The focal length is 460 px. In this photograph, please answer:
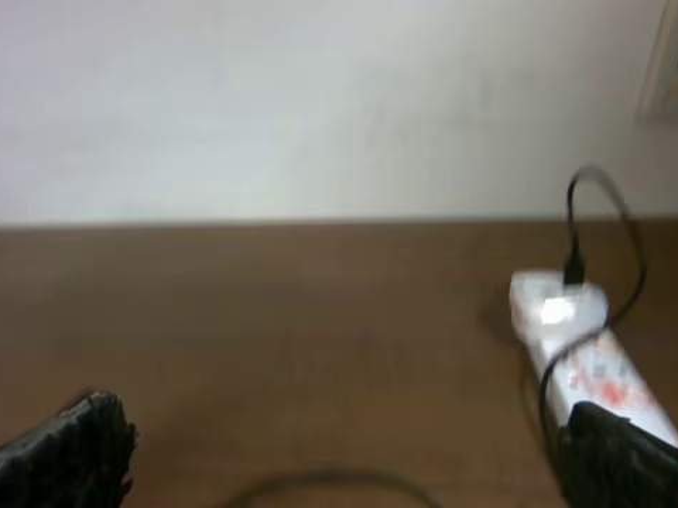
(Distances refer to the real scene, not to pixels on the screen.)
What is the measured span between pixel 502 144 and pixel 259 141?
31.7 centimetres

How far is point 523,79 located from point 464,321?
313 mm

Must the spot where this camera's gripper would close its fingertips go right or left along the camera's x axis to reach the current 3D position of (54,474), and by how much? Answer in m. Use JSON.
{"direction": "left", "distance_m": 0.047}

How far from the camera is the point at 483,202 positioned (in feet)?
2.059

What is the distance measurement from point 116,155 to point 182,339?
32.5 centimetres

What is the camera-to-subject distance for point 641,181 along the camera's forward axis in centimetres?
59.9

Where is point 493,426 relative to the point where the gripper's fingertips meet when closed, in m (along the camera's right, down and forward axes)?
(0.112, 0.092, 0.238)

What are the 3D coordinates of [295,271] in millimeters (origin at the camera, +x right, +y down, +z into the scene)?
(-50, 21, 539)

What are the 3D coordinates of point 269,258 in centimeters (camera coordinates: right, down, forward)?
(-8.6, 0.6, 56.9)

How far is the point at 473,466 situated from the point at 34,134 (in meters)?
0.665

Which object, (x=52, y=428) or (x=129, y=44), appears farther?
(x=129, y=44)

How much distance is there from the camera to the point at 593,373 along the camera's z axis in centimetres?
33.7

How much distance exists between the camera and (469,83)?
0.555 metres

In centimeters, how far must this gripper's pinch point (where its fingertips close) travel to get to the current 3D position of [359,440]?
25.5

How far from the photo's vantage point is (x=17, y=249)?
0.628m

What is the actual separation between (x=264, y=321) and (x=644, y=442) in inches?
16.10

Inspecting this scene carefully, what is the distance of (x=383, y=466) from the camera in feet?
1.019

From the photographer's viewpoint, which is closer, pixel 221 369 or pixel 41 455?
pixel 41 455

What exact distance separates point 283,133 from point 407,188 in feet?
0.594

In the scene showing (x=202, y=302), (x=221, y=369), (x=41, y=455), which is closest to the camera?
(x=41, y=455)

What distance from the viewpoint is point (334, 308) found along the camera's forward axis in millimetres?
473

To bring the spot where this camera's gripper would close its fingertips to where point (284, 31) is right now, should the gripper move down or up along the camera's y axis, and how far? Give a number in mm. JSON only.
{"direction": "up", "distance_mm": 298}

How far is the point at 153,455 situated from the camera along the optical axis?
0.328m

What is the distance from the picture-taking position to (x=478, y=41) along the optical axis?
20.94 inches

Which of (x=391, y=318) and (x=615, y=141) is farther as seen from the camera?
(x=615, y=141)

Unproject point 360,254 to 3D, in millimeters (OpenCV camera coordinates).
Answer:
(27, 1, 565)

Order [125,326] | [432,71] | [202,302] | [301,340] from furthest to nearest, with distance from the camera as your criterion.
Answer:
[432,71] > [202,302] > [125,326] > [301,340]
